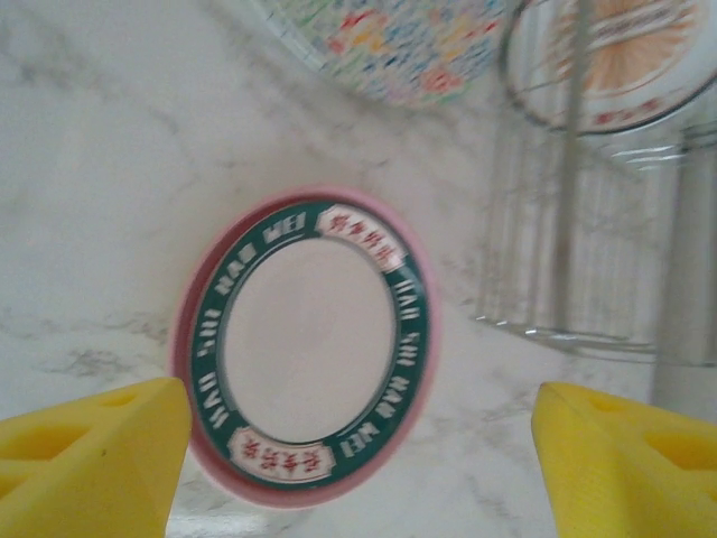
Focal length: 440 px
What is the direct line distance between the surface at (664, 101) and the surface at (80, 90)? 0.396 metres.
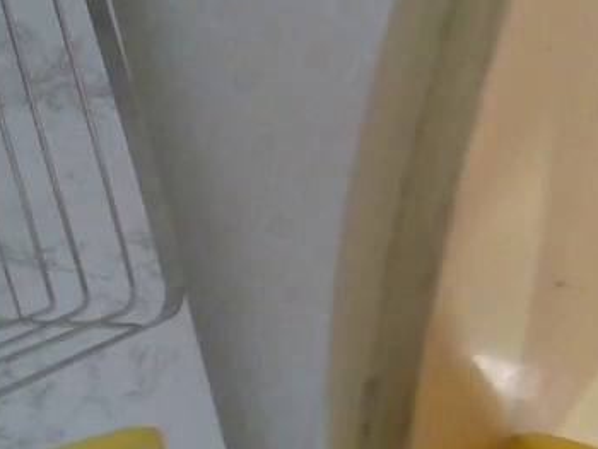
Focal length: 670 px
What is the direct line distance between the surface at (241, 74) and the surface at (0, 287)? 0.293 metres.
